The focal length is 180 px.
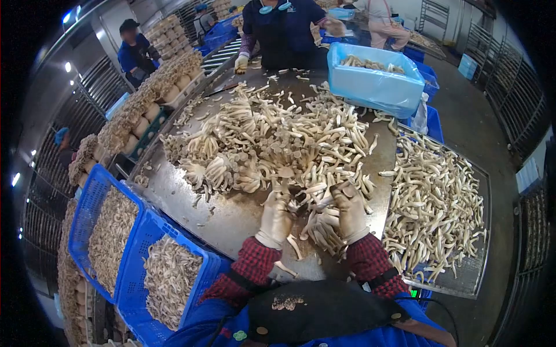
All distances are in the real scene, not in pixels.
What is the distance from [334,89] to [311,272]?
2.319 feet

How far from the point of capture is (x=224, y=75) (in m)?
1.22

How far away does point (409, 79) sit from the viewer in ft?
1.62

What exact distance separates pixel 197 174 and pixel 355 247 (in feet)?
2.11

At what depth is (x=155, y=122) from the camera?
0.97 metres

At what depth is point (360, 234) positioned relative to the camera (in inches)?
13.96

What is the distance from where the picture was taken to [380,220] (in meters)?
0.54

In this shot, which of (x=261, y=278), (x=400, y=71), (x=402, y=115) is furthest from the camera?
(x=402, y=115)

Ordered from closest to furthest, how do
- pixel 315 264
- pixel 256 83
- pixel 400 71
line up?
1. pixel 315 264
2. pixel 400 71
3. pixel 256 83

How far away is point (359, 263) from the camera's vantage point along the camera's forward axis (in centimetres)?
33.7

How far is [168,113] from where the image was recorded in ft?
3.31

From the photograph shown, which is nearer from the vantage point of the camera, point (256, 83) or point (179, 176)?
point (179, 176)

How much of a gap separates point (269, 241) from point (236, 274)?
0.348 ft

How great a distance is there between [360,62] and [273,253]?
2.869 feet

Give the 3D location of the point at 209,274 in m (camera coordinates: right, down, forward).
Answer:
(-0.242, 0.298, 0.479)

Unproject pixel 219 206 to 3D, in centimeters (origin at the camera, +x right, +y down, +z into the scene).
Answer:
(-26.1, 9.9, 67.2)

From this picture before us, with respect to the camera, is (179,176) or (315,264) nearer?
(315,264)

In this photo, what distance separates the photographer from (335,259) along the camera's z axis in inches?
20.22

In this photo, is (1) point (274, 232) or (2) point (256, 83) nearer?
(1) point (274, 232)

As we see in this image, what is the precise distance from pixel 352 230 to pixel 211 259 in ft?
1.39

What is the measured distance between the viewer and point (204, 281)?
1.487 ft

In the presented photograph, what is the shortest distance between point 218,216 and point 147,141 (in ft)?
2.81

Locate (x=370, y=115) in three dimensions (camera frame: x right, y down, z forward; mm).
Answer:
(421, -325, 763)
